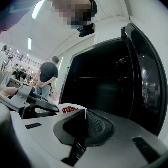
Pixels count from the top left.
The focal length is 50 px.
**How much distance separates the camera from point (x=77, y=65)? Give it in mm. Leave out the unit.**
384

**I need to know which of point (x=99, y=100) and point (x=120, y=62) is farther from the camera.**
point (x=99, y=100)

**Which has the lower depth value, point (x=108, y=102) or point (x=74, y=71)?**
point (x=74, y=71)

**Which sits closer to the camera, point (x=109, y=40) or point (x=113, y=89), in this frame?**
point (x=109, y=40)

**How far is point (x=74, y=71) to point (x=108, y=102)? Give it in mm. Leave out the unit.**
415

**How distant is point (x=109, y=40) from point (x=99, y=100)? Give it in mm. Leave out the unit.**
500

